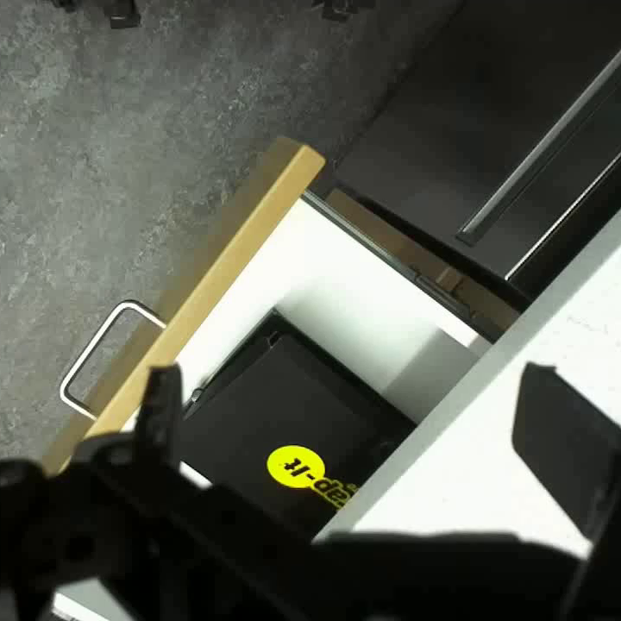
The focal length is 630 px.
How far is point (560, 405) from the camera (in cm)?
14.0
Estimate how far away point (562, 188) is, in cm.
54.5
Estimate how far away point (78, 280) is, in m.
1.268
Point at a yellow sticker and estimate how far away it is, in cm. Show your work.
Location: (296, 467)
Opposite edges: (266, 466), (324, 466)
Size in pixels = 324 − 266 = 58 px
Actual size ≈ 4.9 cm
Distance from the camera = focal length × actual size ÷ size in pixels = 630 × 4.9 ÷ 58 = 53.2 cm
